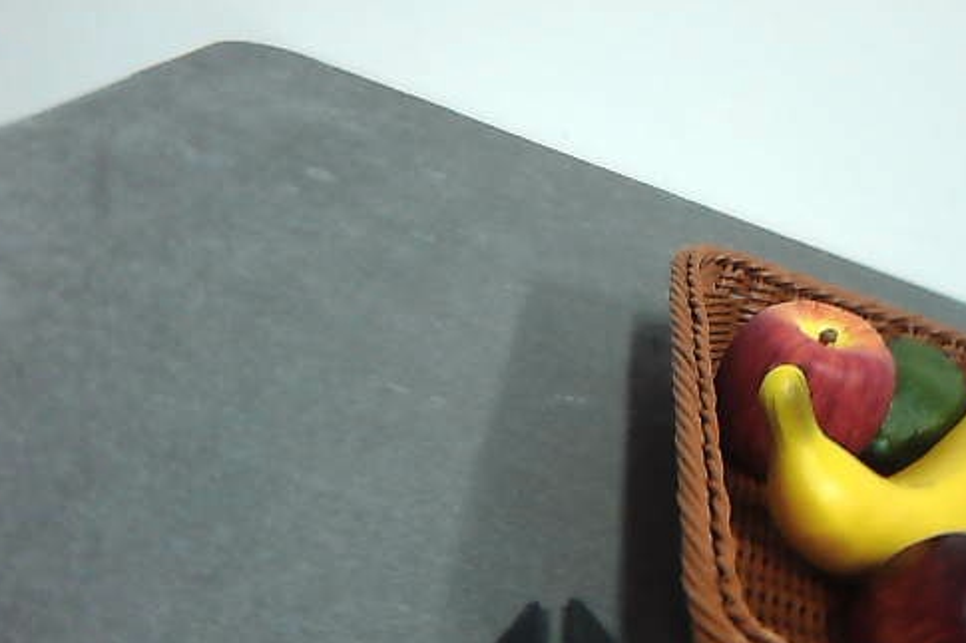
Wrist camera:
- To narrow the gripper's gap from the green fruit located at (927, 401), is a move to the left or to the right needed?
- right
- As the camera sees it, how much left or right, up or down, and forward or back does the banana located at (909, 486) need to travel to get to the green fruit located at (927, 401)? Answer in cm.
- right by 3.0 centimeters; up by 3.2 centimeters; forward by 5.6 centimeters
